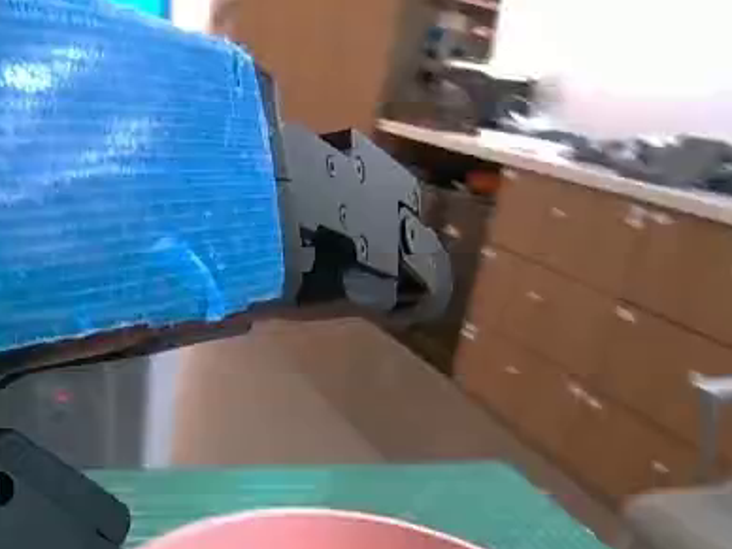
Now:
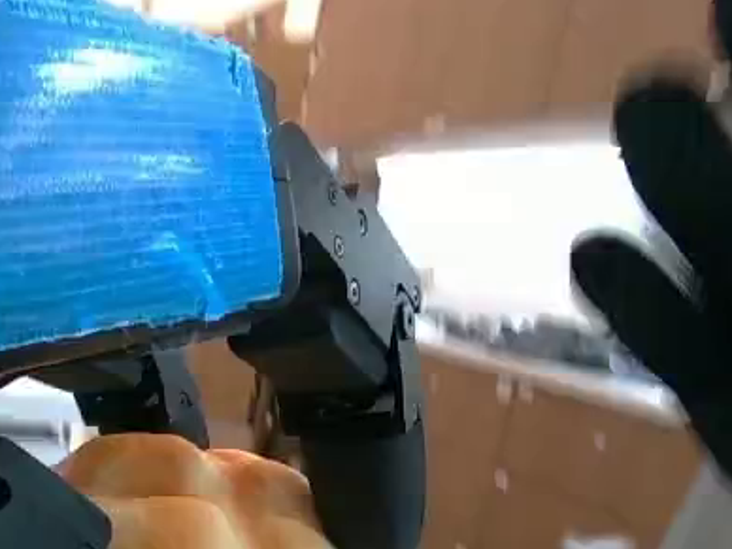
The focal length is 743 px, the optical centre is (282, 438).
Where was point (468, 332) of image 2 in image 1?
[598, 152]
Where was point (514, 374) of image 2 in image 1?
[649, 193]
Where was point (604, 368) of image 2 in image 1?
out of view
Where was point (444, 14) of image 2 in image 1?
out of view
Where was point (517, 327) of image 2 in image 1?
[656, 142]
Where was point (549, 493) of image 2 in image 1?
[679, 328]
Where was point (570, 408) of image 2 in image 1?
[711, 236]
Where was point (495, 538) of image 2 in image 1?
[614, 375]
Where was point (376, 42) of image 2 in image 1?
out of view
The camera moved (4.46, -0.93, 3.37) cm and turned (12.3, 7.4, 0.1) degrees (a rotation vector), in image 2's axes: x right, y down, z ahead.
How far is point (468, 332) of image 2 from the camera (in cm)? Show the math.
Match in image 1: (598, 152)
Lens distortion: small
Corrected for the turn = (598, 152) rotated by (-12.3, -7.4, -0.1) degrees = (476, 331)
Shift in x = 476 - 468 = 8 px, too small to triangulate
Estimated depth ≈ 253.5 cm
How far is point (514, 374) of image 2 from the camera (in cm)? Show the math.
Match in image 1: (649, 193)
Lens distortion: small
Corrected for the turn = (649, 193) rotated by (-12.3, -7.4, -0.1) degrees = (523, 368)
Shift in x = 523 - 514 = 9 px, too small to triangulate
Estimated depth ≈ 205.6 cm
